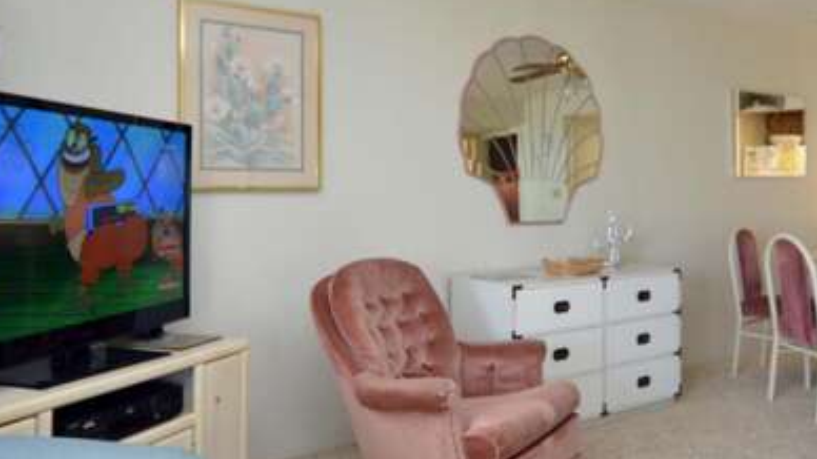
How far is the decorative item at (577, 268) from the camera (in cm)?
428.3
